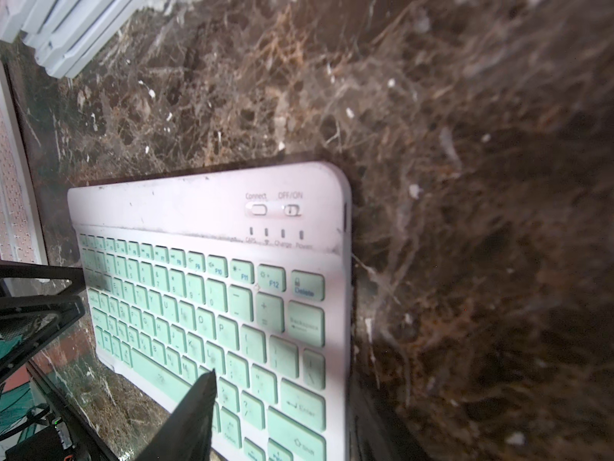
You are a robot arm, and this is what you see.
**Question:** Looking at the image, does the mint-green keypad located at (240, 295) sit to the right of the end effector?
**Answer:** nope

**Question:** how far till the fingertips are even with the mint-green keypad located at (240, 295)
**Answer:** Approx. 3 cm.

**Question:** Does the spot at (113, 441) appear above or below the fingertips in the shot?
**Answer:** Below.

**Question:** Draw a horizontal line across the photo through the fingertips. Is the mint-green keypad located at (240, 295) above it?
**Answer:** Yep.

